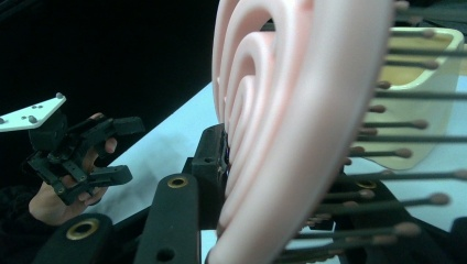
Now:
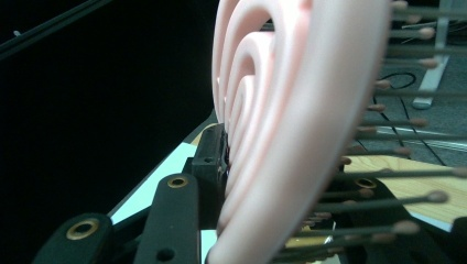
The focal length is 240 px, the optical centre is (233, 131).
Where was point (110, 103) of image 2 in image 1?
[175, 28]
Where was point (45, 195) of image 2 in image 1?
[117, 107]
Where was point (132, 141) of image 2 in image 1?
[191, 70]
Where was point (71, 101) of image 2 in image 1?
[140, 21]
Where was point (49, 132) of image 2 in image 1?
[121, 49]
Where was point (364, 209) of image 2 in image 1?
on the gripper
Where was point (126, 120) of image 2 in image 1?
[187, 47]
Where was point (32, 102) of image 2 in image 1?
[109, 18]
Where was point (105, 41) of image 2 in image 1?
out of view
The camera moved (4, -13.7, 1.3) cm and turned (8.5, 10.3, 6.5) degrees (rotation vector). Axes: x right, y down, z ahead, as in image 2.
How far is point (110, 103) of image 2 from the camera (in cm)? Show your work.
Same point in image 1: (175, 28)
Lens distortion: small
Without the rotation = (175, 28) rotated by (-8.5, -10.3, -6.5) degrees = (121, 72)
Shift in y = 72 - 103 = -31 px
Pixels from centre = 72 - 131 = -59 px
Depth = (focal length × move down - pixels from centre × move ahead) / shift = (240 × (-13.7) - (-59) × 1.3) / (-31) = (-3288 - (-76.7)) / (-31) = -3211.3 / (-31) = 103.6 cm
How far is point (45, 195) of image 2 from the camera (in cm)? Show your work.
Same point in image 1: (117, 107)
Lens distortion: small
Without the rotation = (117, 107) rotated by (-8.5, -10.3, -6.5) degrees = (58, 159)
Shift in y = 159 - 195 = -36 px
Pixels from centre = 159 - 131 = 28 px
Depth = (focal length × move down - pixels from centre × move ahead) / shift = (240 × (-13.7) - 28 × 1.3) / (-36) = (-3288 - 36.4) / (-36) = -3324.4 / (-36) = 92.3 cm
